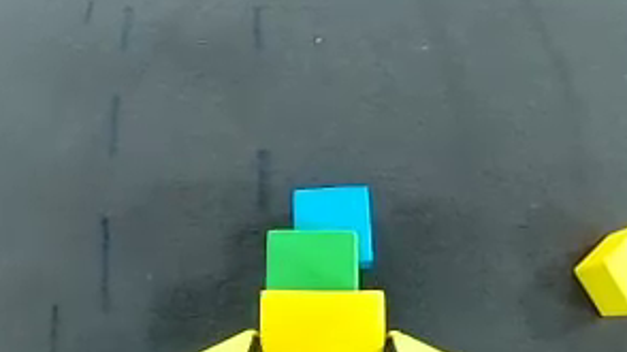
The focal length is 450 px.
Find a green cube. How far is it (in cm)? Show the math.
Position in the image: (308, 259)
Opposite edges: (267, 260), (357, 260)
Apparent size = 357 − 267 = 90 px
Real size ≈ 2.8 cm
Depth = focal length × real size / apparent size = 450 × 2.8 / 90 = 14.0 cm
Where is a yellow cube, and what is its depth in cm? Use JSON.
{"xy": [625, 269], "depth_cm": 15.6}
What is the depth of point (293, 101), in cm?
22.6
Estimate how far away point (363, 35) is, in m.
0.237
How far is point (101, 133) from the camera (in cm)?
22.8
